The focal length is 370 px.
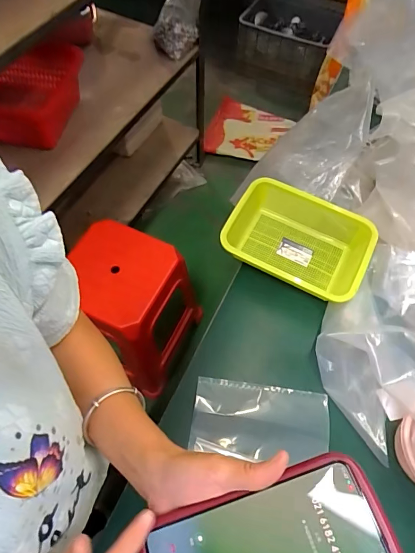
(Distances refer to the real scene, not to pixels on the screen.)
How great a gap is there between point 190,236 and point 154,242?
75.4 centimetres

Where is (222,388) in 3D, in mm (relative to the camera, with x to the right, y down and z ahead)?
(26, 194, 642)

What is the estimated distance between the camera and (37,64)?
4.004 ft

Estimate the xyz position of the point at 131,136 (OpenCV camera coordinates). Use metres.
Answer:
(-0.338, -0.624, 1.657)

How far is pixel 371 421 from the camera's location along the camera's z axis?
0.627 meters

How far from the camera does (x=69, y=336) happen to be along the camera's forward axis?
0.374 m

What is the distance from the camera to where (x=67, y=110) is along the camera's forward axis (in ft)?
4.049

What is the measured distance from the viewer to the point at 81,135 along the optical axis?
121.9 cm

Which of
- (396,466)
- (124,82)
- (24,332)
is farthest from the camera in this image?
(124,82)

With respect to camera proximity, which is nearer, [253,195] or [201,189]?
[253,195]

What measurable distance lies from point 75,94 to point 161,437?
121.5 cm

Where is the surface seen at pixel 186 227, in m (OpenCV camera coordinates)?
(-0.100, -0.238, 1.809)

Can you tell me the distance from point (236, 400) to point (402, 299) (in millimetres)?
349

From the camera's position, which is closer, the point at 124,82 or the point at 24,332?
the point at 24,332

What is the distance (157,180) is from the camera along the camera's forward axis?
1577mm

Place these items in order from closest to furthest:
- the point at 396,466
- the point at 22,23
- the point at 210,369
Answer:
1. the point at 396,466
2. the point at 210,369
3. the point at 22,23

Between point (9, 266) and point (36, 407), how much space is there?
0.314 ft

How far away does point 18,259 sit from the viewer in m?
0.258

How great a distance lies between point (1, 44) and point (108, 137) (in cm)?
41.1

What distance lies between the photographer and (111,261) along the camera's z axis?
41.30 inches

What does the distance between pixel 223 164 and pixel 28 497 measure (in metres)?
1.899

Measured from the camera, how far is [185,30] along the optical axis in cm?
127.5
